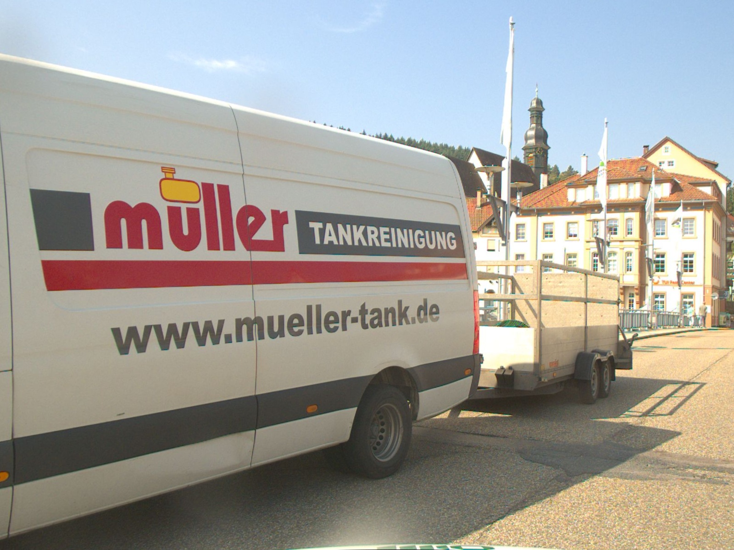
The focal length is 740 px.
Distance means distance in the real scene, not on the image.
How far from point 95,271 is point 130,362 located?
494 millimetres

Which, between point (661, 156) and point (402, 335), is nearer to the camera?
point (402, 335)

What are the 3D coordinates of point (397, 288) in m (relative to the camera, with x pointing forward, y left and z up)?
(5.87, -0.24, -0.10)

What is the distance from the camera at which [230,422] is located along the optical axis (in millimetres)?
4398

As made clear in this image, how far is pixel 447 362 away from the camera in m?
6.37

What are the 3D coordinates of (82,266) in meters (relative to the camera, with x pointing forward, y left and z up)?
(3.77, 1.42, 0.04)

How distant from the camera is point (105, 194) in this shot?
154 inches

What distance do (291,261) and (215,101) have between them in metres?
1.08

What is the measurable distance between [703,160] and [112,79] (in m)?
78.2

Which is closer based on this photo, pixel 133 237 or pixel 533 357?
pixel 133 237

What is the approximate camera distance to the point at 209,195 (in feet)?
14.5

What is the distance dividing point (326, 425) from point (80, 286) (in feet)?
6.71

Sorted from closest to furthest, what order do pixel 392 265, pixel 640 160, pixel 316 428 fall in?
pixel 316 428 → pixel 392 265 → pixel 640 160

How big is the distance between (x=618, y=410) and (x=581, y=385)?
2.39 feet

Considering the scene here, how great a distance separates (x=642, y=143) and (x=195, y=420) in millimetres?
78250

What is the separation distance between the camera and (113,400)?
3.84 meters

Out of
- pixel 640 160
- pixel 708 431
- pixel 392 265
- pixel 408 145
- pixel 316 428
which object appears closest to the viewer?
pixel 316 428

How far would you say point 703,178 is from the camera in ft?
222

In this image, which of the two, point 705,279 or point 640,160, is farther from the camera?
point 640,160

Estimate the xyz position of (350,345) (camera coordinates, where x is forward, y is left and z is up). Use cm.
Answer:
(533, 12, -48)

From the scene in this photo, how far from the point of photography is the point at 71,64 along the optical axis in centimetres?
381

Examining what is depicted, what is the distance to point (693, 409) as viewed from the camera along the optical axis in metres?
9.29

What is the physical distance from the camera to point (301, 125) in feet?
17.2
